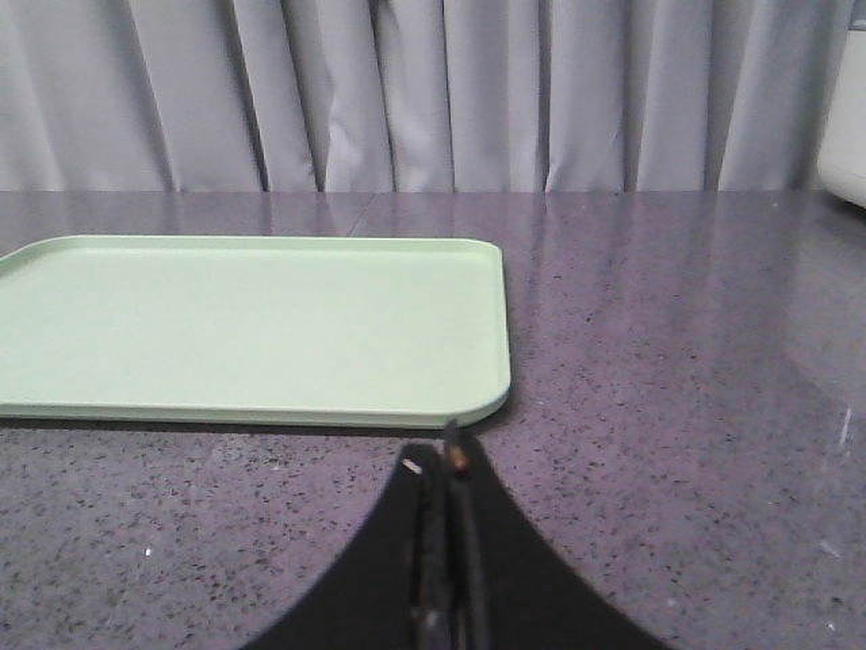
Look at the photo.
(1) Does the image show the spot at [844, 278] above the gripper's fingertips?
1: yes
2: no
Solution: 1
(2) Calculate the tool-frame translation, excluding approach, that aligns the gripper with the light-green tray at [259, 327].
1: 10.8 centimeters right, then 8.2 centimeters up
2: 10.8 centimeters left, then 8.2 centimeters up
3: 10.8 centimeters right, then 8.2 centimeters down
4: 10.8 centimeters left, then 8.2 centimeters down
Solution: 4
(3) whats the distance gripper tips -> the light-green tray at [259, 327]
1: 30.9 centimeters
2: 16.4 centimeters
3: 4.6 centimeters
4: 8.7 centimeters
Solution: 1
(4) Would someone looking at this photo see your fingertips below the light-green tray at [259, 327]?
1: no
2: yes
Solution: 2
